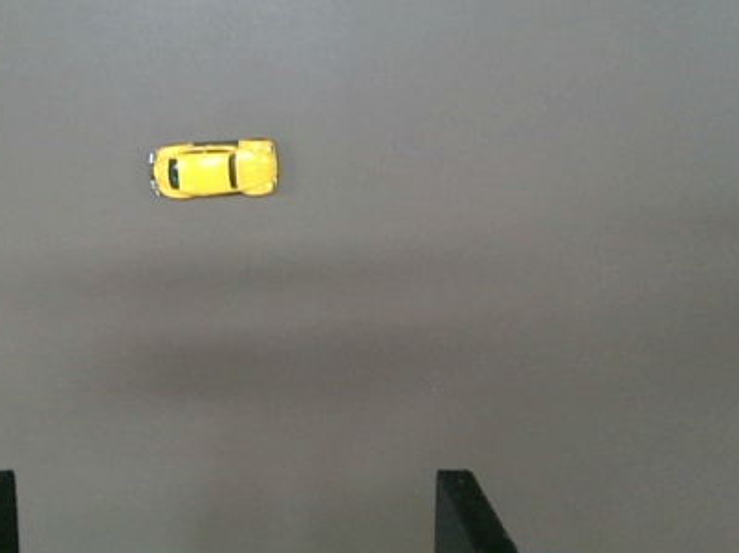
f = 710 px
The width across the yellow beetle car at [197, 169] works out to 4.5 cm.
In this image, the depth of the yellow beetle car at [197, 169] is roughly 59.0 cm.
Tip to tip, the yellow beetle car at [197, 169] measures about 10.7 cm.
